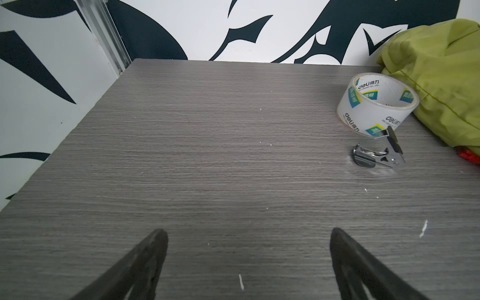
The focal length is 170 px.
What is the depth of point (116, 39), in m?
0.400
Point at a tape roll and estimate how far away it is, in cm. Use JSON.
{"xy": [362, 111], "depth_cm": 23.3}
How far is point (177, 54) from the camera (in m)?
0.433
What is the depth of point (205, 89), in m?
0.325
